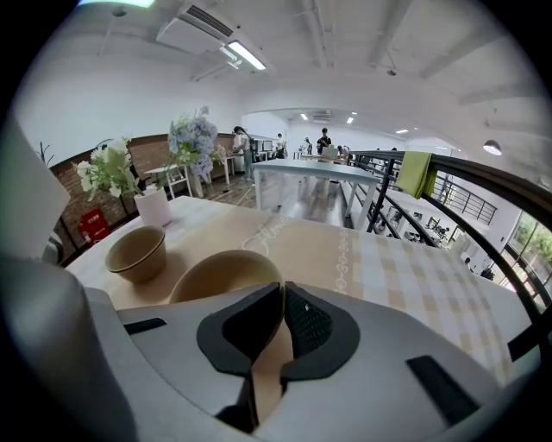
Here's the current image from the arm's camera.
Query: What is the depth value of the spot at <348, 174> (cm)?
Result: It's 98.4 cm away.
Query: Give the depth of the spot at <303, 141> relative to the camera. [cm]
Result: It's roughly 447.4 cm from the lens.
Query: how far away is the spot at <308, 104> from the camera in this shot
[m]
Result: It's about 2.827 m away.
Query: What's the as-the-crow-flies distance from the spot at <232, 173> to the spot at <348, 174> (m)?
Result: Looks like 3.700 m.
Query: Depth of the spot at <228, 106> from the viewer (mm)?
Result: The depth is 2888 mm.
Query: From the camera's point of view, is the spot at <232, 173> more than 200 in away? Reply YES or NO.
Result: NO.
